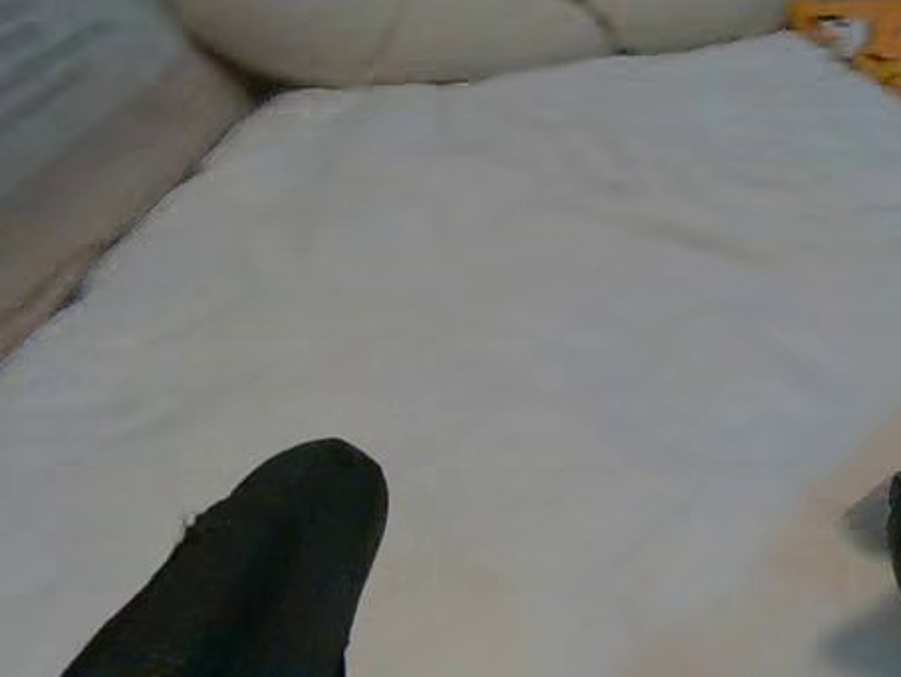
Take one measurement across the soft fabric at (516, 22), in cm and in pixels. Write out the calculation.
Actual size ≈ 67.6 cm
Edges: (187, 22), (778, 22)
Size in pixels = 778 − 187 = 591 px
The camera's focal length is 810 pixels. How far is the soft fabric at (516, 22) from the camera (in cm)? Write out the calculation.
Distance from the camera = focal length × actual size ÷ size in pixels = 810 × 67.6 ÷ 591 = 92.6 cm
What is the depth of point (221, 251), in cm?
59.9
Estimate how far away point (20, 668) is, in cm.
30.6
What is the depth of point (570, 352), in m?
0.455
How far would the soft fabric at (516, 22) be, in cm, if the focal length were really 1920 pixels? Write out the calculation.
Distance from the camera = focal length × actual size ÷ size in pixels = 1920 × 67.6 ÷ 591 = 219.6 cm
